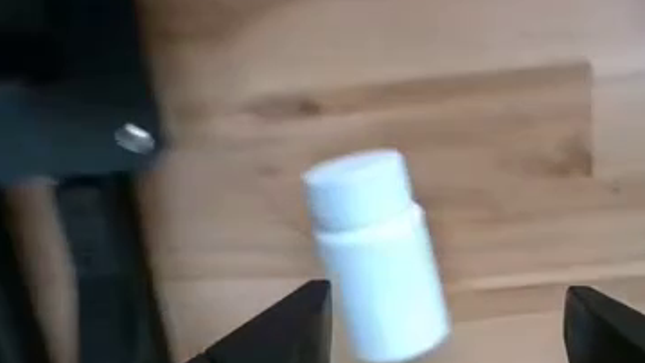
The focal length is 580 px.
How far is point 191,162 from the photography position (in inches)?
9.52

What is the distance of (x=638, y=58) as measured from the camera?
0.672 feet

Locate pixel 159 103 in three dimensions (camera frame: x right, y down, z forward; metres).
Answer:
(-0.062, -0.030, 0.237)

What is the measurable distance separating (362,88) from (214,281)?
10.3 cm

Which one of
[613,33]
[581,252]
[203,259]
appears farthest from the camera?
[203,259]

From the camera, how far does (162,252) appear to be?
0.254 metres

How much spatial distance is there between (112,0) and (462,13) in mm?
120

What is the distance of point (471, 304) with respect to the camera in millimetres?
240

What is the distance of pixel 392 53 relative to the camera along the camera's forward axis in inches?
8.59

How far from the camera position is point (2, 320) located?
9.86 inches

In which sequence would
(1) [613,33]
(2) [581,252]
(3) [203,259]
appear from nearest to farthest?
1. (1) [613,33]
2. (2) [581,252]
3. (3) [203,259]

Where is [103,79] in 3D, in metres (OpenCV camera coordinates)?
(-0.074, -0.034, 0.211)

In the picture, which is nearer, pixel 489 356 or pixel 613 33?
pixel 613 33

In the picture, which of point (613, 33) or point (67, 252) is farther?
point (67, 252)

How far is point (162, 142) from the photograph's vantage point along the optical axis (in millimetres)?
215

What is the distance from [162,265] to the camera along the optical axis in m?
0.256

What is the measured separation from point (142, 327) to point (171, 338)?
27 mm

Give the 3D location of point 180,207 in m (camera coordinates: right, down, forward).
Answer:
(-0.057, 0.011, 0.247)

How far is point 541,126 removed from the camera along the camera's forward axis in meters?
0.217

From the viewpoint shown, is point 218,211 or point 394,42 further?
point 218,211

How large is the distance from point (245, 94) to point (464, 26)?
87mm

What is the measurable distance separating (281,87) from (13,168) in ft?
0.325

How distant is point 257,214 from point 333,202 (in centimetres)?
5.1
